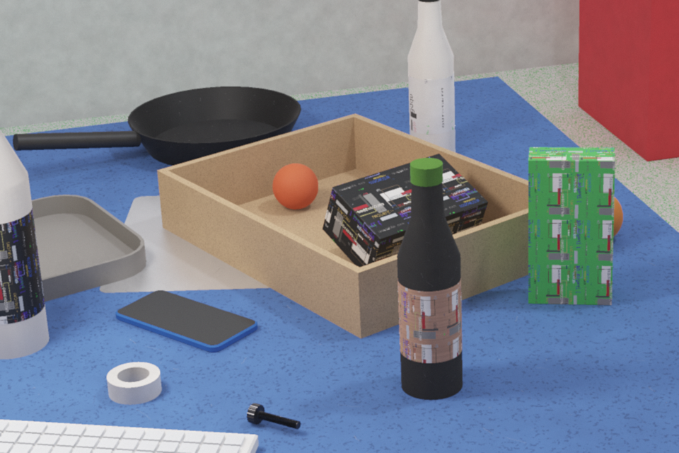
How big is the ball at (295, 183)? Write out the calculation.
Real size ≈ 5.5 cm
Opposite edges: (295, 163), (295, 209)
Size in the image = 209 - 163 = 46 px
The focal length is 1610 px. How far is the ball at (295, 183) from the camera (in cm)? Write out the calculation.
Distance = focal length * real size / size in the image = 1610 * 5.5 / 46 = 192.5 cm
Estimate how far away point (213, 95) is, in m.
2.325
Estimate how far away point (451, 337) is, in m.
1.523
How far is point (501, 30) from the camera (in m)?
5.349
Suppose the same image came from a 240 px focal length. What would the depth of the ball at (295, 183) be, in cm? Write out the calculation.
Distance = focal length * real size / size in the image = 240 * 5.5 / 46 = 28.7 cm
